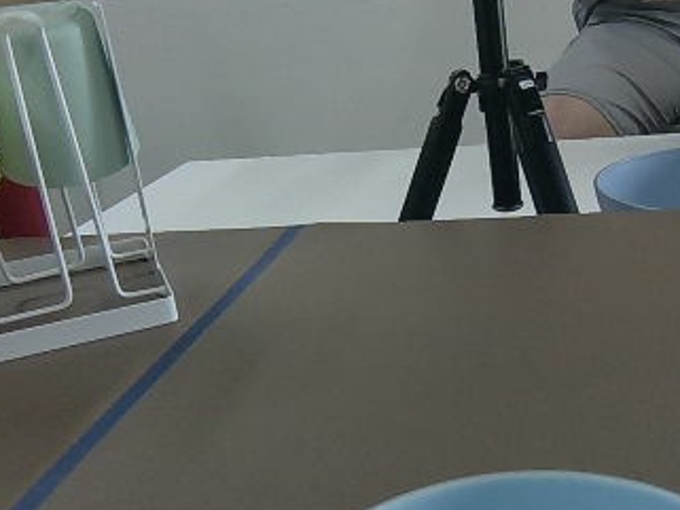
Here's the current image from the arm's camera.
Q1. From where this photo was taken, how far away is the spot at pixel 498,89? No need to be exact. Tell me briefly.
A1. 666 mm from the camera.

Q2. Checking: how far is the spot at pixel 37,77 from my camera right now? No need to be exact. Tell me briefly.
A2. About 520 mm from the camera.

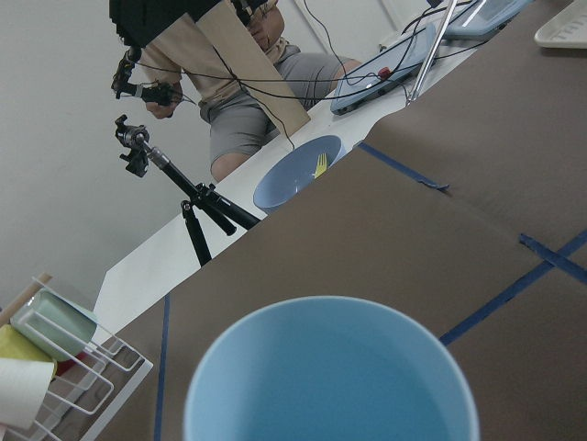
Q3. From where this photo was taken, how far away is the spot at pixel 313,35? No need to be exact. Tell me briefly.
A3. 2415 mm from the camera.

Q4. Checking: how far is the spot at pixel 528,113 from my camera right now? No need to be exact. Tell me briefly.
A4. About 471 mm from the camera.

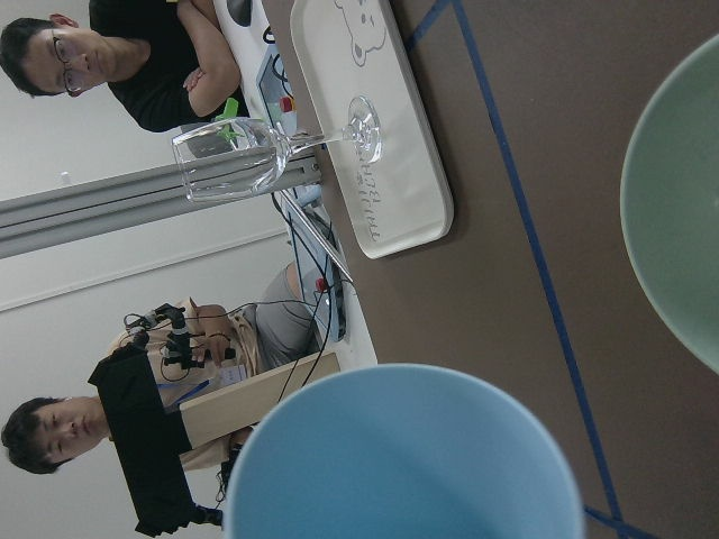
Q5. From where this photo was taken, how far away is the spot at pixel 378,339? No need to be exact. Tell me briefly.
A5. 725 mm from the camera.

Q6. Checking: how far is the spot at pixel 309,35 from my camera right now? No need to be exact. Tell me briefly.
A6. About 623 mm from the camera.

